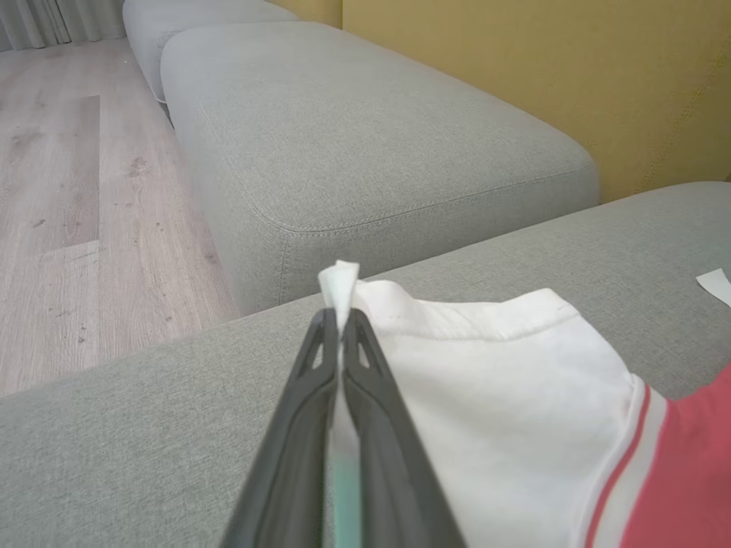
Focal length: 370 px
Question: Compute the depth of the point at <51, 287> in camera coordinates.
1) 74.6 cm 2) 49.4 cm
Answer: 1)

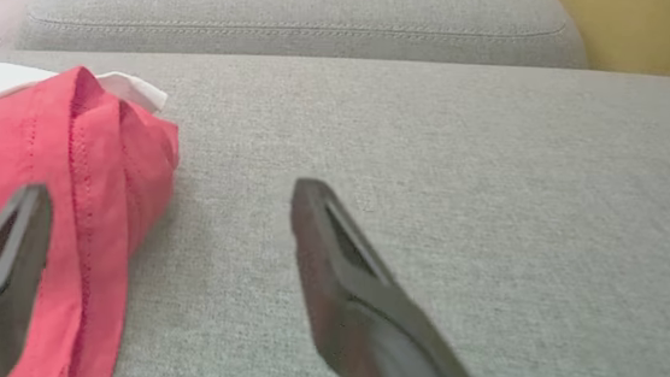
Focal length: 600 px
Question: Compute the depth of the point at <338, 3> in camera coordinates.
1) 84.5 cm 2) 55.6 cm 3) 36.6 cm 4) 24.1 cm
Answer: 2)

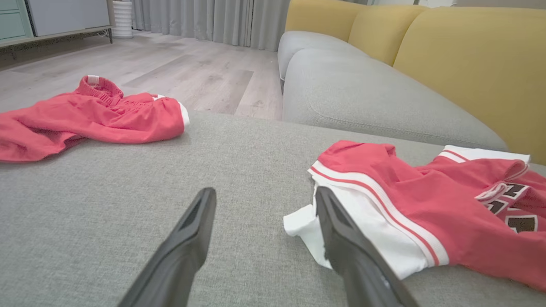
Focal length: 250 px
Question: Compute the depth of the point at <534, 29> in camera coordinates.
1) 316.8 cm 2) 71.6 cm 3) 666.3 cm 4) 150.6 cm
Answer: 2)

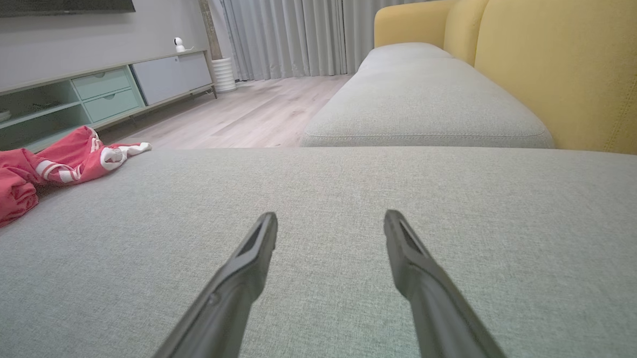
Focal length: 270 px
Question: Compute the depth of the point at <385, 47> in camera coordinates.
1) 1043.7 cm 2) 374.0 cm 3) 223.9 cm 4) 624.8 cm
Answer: 3)

